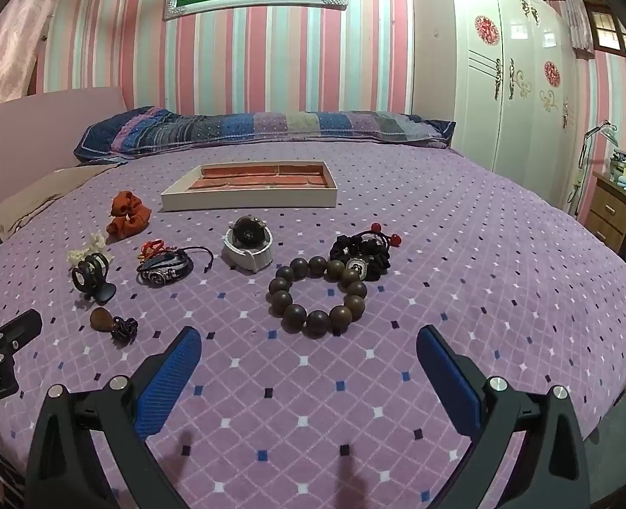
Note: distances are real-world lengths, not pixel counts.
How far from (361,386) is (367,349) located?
0.034 meters

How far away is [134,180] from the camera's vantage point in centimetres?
67.7

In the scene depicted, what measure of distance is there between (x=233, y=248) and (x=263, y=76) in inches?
70.80

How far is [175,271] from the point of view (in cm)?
25.9

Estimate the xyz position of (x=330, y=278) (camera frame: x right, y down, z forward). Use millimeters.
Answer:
(18, 25, 277)

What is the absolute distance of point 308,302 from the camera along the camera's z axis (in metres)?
0.245

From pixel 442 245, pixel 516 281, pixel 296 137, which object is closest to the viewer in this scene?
pixel 516 281

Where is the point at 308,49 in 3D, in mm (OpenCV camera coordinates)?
(-19, -1474, 1455)

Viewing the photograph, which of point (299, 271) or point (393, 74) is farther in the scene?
point (393, 74)

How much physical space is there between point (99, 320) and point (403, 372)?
290 millimetres

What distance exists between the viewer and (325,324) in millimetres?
209

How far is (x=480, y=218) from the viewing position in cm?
44.9

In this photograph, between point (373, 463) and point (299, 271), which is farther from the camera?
point (299, 271)

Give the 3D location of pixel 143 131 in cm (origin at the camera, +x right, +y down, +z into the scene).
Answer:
(-95.2, -69.6, 112.9)

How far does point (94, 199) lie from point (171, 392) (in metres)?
0.769

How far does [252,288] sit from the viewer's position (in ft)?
0.850

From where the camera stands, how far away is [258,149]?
3.315 ft

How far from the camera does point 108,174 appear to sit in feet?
2.623

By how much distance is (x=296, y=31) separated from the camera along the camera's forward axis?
1364 mm

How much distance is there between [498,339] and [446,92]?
1.654 m

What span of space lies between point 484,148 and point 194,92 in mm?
2064

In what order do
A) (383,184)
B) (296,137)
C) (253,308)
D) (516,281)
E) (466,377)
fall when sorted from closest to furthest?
(466,377) < (253,308) < (516,281) < (383,184) < (296,137)

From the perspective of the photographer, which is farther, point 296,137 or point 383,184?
point 296,137
